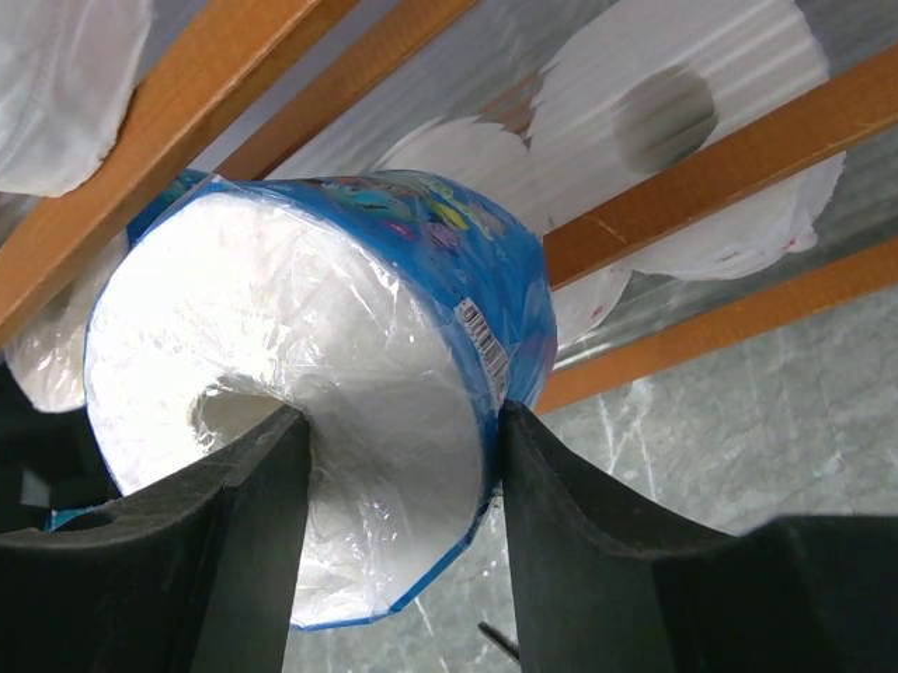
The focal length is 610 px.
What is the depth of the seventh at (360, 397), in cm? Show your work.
Actual size ≈ 9.6 cm
Edges: (113, 273), (496, 465)
Size in pixels = √((496 - 113)² + (465 - 273)²) = 428 px
Distance from the camera = focal length × actual size / size in pixels = 610 × 9.6 / 428 = 13.7 cm
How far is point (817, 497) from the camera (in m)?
0.319
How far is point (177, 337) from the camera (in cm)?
13.9
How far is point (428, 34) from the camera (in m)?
0.262
